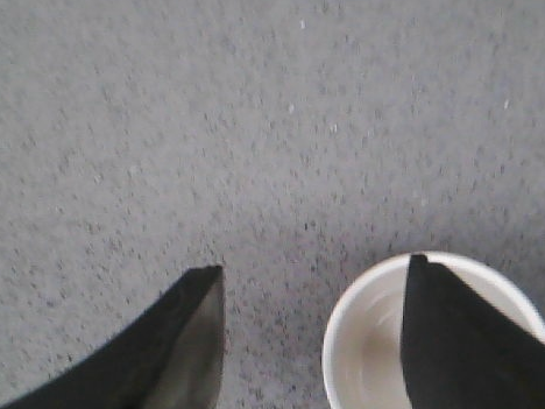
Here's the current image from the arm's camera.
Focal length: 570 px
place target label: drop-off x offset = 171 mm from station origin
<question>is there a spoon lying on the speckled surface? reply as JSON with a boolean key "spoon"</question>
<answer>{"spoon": false}</answer>
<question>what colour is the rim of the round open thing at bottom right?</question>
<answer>White</answer>
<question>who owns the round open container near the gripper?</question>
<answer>I can't tell who owns it from the photo.</answer>
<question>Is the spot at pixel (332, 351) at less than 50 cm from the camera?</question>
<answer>Yes</answer>
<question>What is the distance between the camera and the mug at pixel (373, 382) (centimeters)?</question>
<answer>32.3 cm</answer>
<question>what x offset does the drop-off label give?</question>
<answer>The label gives a drop-off x offset of 171 mm.</answer>
